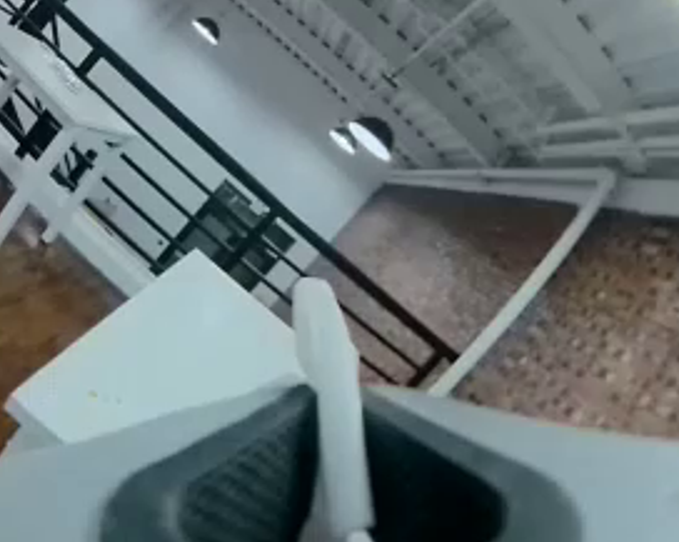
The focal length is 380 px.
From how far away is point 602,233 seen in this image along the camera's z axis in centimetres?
204.3

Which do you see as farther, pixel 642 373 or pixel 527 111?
pixel 527 111

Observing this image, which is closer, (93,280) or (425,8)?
(93,280)

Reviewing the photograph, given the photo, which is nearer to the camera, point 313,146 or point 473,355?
point 473,355

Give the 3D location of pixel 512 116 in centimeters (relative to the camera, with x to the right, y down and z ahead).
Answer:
(153.3, -129.6, 295.7)

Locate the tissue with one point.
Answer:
(330, 428)

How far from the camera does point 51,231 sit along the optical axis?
58.91 inches

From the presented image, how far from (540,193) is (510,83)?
0.894 m

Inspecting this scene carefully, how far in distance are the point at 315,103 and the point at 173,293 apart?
452.7 centimetres

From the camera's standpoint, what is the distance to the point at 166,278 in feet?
2.433

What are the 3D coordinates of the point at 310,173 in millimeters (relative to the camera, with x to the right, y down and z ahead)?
(-371, -1280, 4828)

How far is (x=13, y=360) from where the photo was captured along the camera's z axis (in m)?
0.971

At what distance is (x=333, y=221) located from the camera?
5032mm

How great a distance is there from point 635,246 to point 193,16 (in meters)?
5.280

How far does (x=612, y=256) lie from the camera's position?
6.231 feet

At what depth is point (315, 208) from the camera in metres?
4.937

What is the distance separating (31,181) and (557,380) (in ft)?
7.978

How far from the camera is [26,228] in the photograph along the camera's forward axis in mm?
1431
